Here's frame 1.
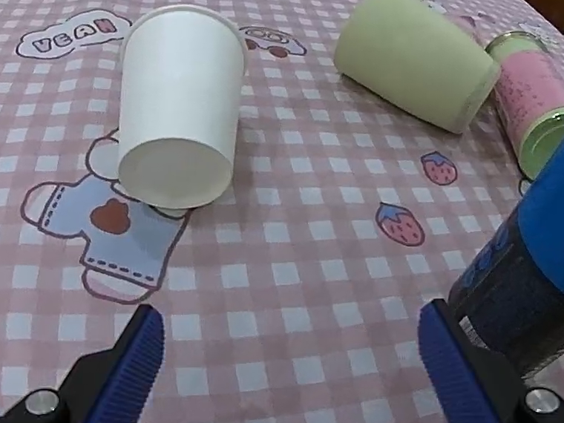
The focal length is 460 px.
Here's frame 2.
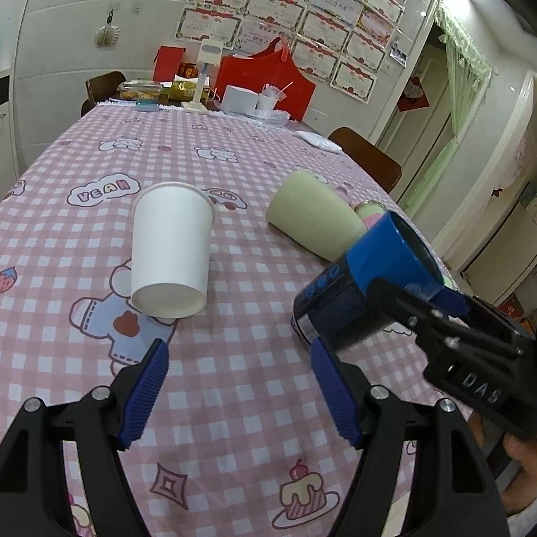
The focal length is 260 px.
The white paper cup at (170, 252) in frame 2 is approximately 2.2 in in width.
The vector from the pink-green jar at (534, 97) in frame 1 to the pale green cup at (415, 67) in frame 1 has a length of 3.7 in.
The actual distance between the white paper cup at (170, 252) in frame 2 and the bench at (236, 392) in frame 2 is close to 4.1 in.
